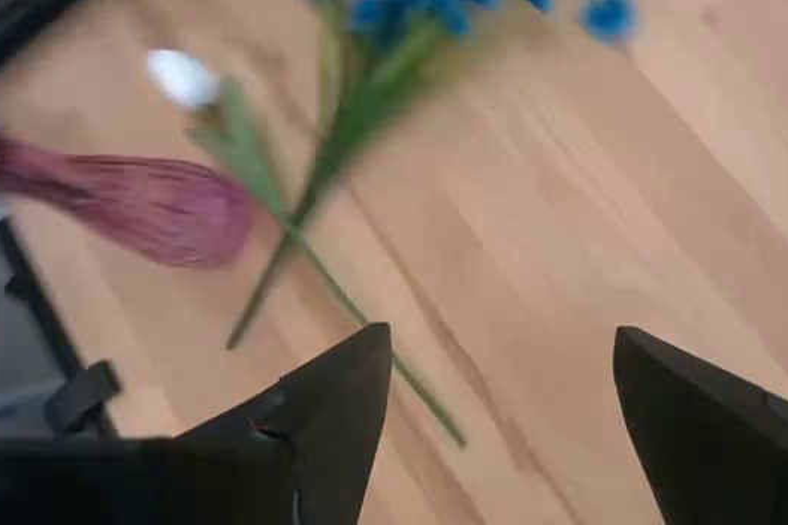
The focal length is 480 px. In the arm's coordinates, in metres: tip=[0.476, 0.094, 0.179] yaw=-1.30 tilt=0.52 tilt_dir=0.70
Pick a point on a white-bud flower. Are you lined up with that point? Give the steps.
White-bud flower: at (184, 78)
Where the gripper would land: (551, 322)
Offset right in the image: about -0.228 m
Offset up in the image: about 0.156 m
Image right, in the arm's axes = (cos(yaw), sin(yaw)) = (cos(-1.30), sin(-1.30)) = (0.267, -0.964)
Image up, in the arm's axes = (-sin(yaw), cos(yaw)) = (0.964, 0.267)
Move = offset right * image right + offset up * image up = -0.228 * (0.267, -0.964) + 0.156 * (0.964, 0.267) = (0.090, 0.261) m
Target = tip + move = (0.476, 0.094) + (0.090, 0.261) = (0.566, 0.355) m
Length of the move = sqrt(0.090^2 + 0.261^2) = 0.276 m
Lined up (within 0.02 m)? 0.276 >= 0.02, so no
